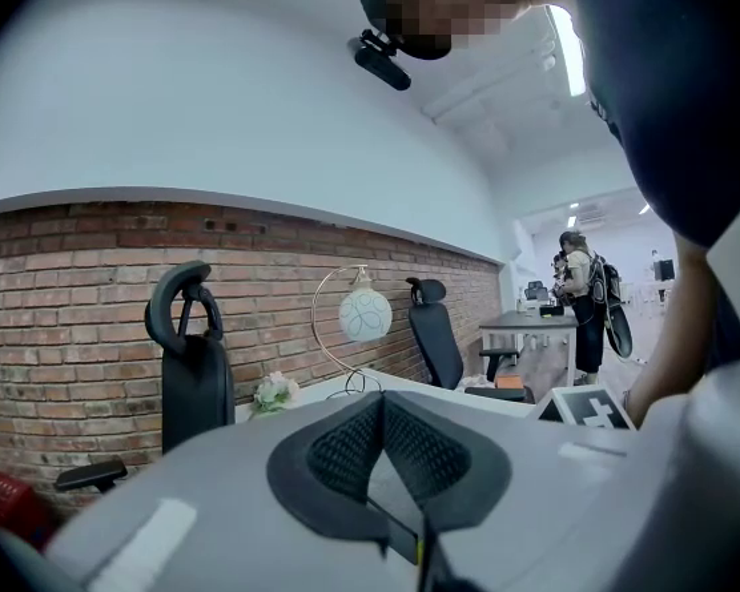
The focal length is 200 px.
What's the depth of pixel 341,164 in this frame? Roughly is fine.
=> 82 cm
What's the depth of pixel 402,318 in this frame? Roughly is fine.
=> 118 cm
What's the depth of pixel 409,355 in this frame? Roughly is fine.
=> 118 cm
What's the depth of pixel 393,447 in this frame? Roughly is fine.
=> 9 cm
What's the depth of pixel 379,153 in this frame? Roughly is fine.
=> 101 cm
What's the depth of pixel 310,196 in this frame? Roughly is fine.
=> 71 cm
